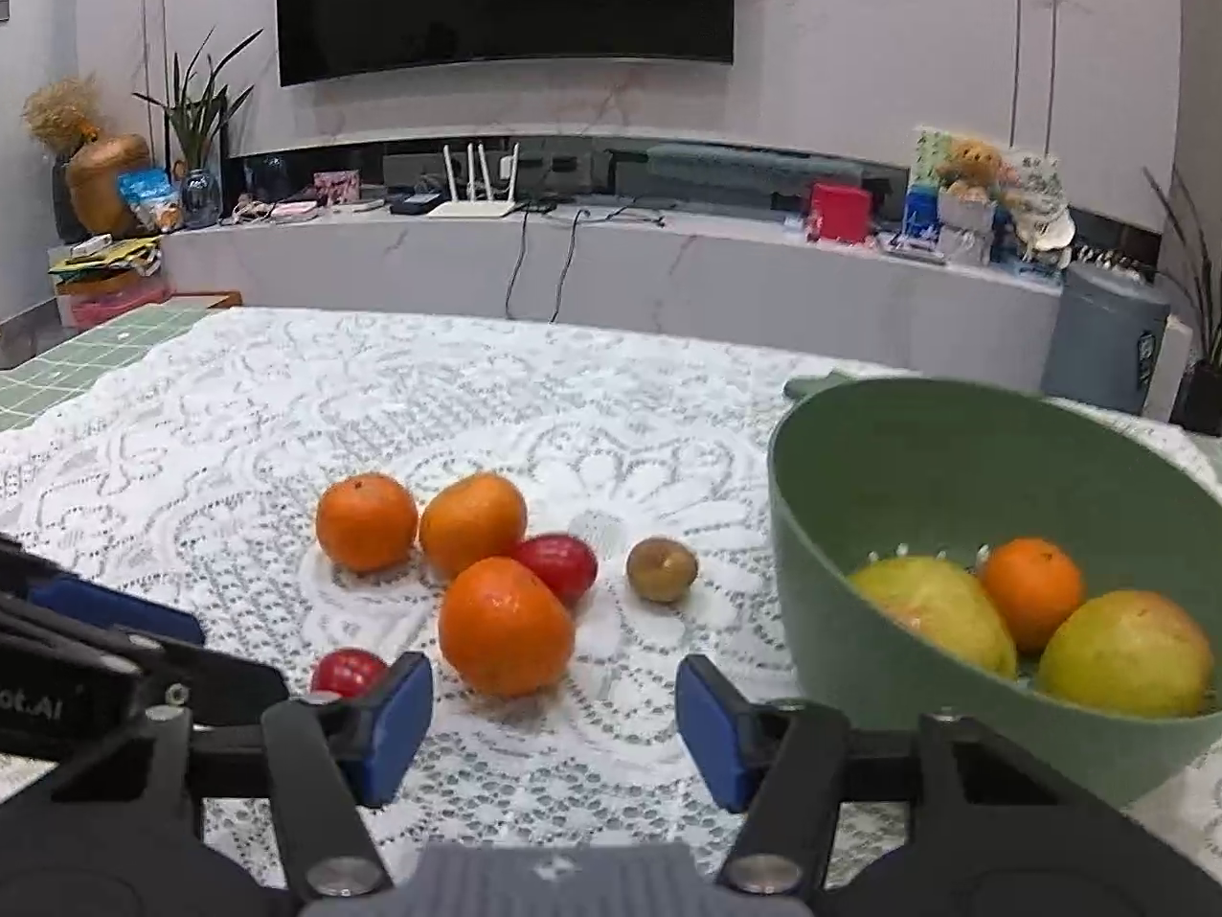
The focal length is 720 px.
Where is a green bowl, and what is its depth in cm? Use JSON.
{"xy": [844, 620], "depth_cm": 16.7}
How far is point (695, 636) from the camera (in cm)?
26.6
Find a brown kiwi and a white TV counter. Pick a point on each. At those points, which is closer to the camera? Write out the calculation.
Brown kiwi: pixel (663, 568), depth ≈ 27.2 cm
White TV counter: pixel (616, 264), depth ≈ 154.6 cm
Compare the depths: 27.2 < 154.6
Answer: brown kiwi
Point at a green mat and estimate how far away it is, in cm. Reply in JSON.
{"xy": [87, 353], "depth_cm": 59.0}
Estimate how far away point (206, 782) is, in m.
0.082
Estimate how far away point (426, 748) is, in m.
0.221
